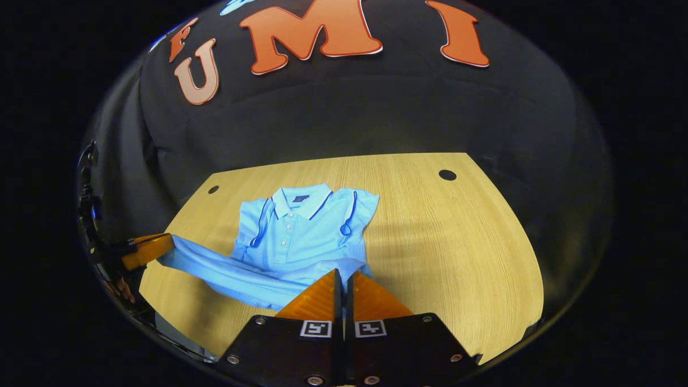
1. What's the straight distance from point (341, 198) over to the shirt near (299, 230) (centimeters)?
Somewhere around 12.6 cm.
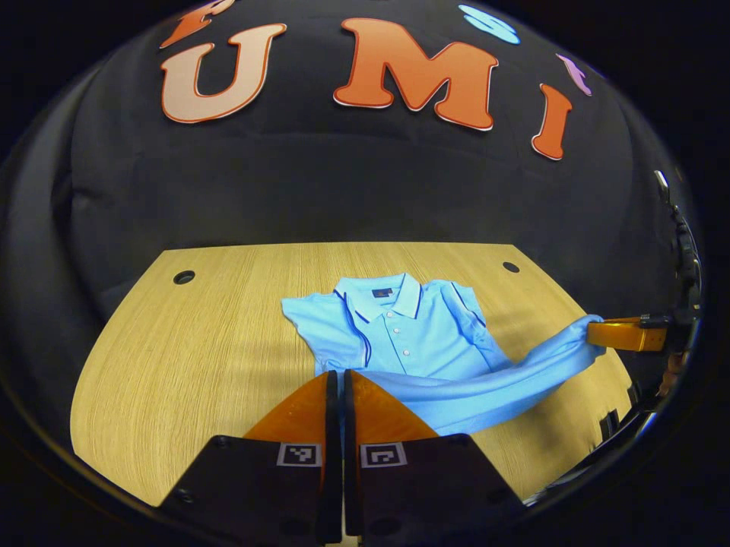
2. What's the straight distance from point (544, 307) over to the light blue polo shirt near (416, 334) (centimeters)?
Somewhere around 36.4 cm.
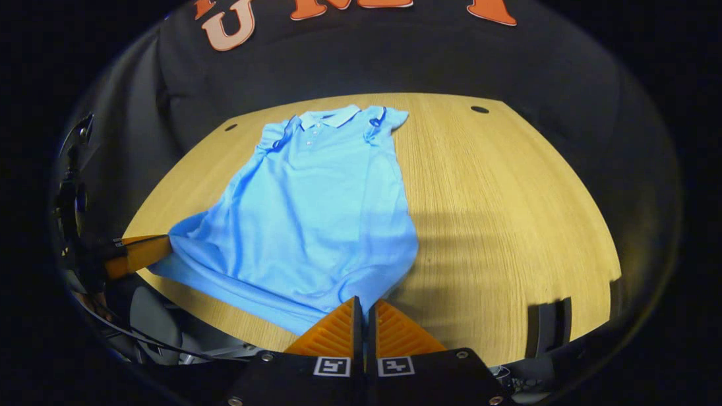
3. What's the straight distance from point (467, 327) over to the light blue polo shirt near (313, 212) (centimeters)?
Somewhere around 22.7 cm.
